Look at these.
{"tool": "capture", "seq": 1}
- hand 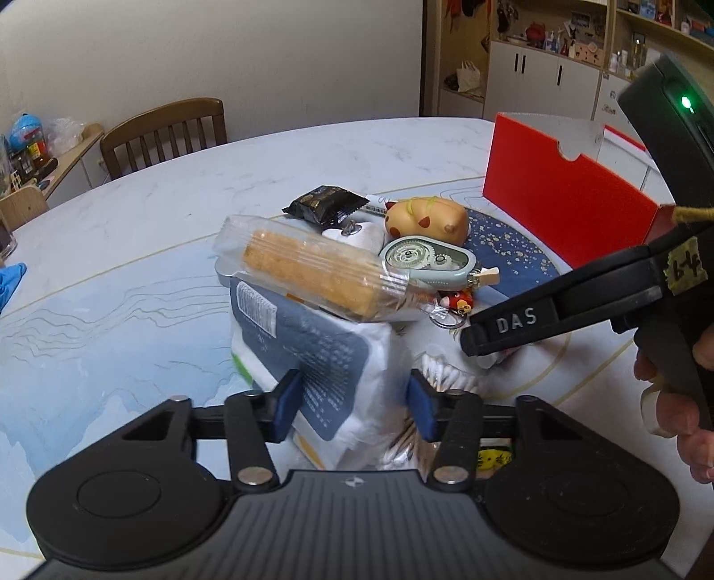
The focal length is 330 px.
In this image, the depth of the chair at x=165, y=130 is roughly 35.7 in.
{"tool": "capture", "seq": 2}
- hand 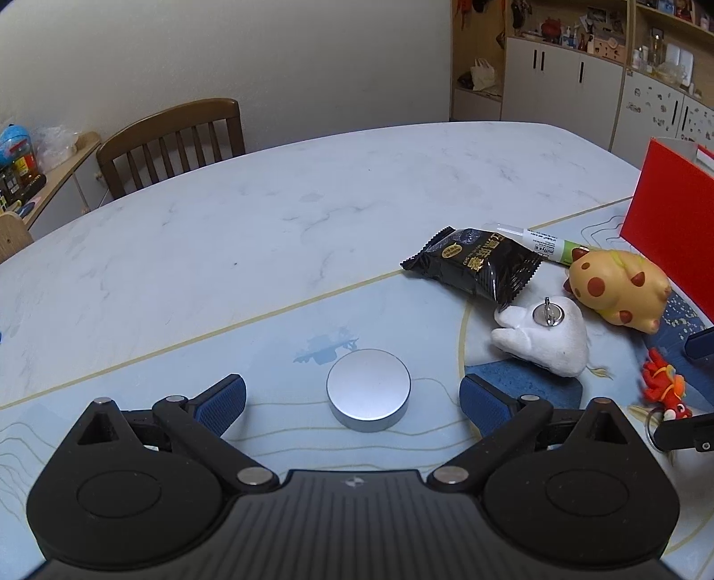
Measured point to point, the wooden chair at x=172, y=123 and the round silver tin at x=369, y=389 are 38.0 in apart.
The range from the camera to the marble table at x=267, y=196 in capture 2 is 12.4 in.
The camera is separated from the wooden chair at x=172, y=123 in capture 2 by 29.8 in.
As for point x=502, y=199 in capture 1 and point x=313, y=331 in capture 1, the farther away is point x=502, y=199 in capture 1.
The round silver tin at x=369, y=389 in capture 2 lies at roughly 5.9 in from the camera.
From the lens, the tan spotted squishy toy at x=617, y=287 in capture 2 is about 6.1 in away.
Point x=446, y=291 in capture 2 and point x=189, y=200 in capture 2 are 11.3 in apart.
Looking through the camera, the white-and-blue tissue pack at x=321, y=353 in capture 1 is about 5.2 in away.
